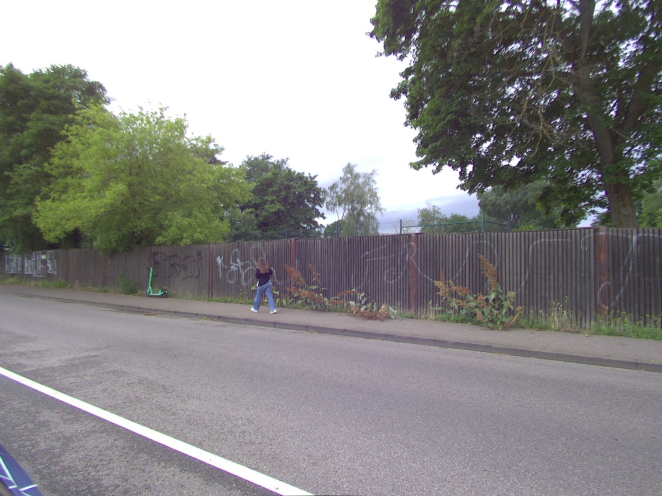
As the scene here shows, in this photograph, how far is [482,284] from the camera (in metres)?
9.60

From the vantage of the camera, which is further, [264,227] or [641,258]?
[264,227]

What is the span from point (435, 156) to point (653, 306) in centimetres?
973

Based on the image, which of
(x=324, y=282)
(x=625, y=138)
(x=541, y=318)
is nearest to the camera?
(x=541, y=318)

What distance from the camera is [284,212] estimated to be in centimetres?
6336

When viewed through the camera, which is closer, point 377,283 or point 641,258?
point 641,258

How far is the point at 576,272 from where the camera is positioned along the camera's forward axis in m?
8.57

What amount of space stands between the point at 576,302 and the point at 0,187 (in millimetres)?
25672

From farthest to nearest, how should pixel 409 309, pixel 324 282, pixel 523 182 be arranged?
pixel 523 182, pixel 324 282, pixel 409 309

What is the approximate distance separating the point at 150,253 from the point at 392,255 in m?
11.3

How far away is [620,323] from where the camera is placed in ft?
26.5

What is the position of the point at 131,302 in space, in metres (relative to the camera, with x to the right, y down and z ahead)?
(-7.34, 1.95, 15.04)

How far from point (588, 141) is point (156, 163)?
17276 mm

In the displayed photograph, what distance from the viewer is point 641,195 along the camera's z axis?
1813cm

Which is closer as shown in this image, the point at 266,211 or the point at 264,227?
the point at 266,211

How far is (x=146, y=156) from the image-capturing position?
652 inches

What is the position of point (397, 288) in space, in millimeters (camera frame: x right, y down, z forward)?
(1723, 1027, 10783)

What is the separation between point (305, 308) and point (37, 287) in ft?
62.5

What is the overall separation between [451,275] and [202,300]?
918cm

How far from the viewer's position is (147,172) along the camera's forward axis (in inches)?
664

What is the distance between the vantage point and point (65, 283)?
21.1 metres

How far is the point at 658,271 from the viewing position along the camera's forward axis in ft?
25.7

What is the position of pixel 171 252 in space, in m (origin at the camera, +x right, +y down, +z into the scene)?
(-6.44, 0.18, 16.57)
